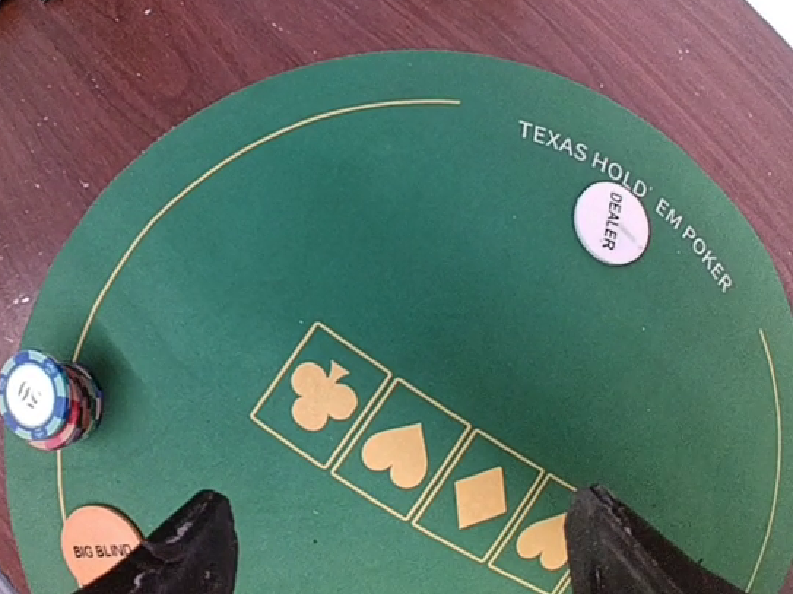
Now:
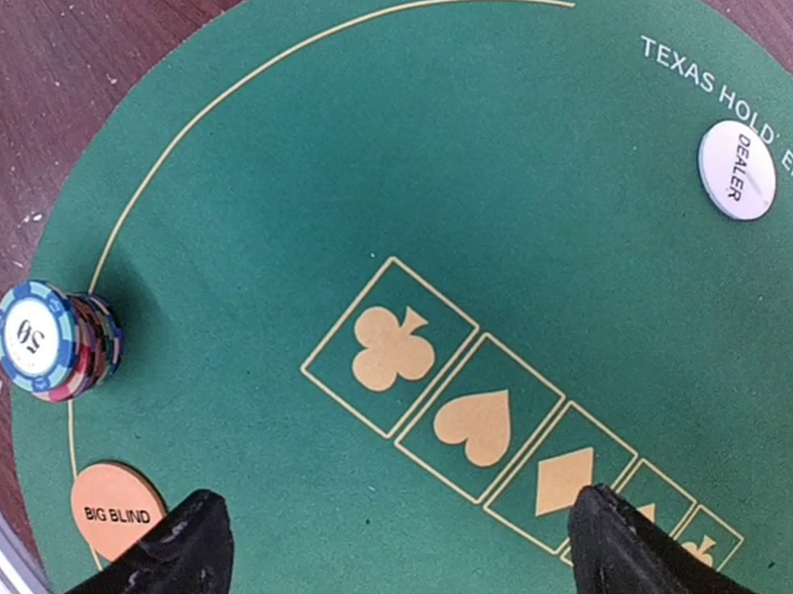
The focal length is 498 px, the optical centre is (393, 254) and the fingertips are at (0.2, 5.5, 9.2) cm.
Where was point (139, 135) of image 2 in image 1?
[110, 231]
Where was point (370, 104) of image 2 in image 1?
[294, 200]
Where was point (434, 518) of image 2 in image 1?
[371, 535]
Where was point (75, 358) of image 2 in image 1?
[67, 411]
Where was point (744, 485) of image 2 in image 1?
[653, 490]
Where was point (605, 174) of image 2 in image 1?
[490, 241]
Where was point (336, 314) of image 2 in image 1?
[275, 370]
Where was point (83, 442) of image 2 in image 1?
[71, 489]
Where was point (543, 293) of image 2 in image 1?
[442, 343]
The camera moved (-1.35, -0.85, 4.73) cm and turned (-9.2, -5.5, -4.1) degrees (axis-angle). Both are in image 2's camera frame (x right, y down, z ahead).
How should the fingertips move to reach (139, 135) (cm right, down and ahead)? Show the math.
Match in image 1: (110, 231)
Lens distortion: too large to triangulate
Depth ≈ 18.8 cm
Right of the camera ≈ -10.8 cm
Down from the camera ≈ -5.1 cm
From the fingertips = (right, down, depth) − fingertips = (-10.8, -5.1, 18.8) − (0.2, 5.5, 9.2) = (-11.0, -10.6, 9.6) cm
Between the fingers? no
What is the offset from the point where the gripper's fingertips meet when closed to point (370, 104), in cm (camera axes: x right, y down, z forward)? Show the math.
Match in image 1: (294, 200)
Lens distortion: too large to triangulate
Depth ≈ 19.1 cm
Right of the camera ≈ -0.9 cm
Down from the camera ≈ -6.0 cm
From the fingertips = (right, down, depth) − fingertips = (-0.9, -6.0, 19.1) − (0.2, 5.5, 9.2) = (-1.1, -11.5, 9.9) cm
Between the fingers? no
